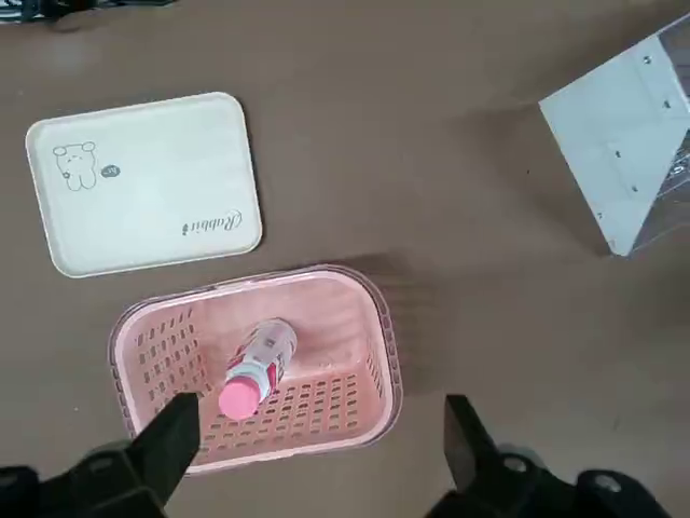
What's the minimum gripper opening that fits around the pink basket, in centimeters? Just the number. 20.0
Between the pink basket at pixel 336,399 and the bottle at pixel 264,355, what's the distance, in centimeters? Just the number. 12.6
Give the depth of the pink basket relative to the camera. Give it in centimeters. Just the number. 53.6
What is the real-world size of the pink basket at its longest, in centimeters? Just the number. 29.7
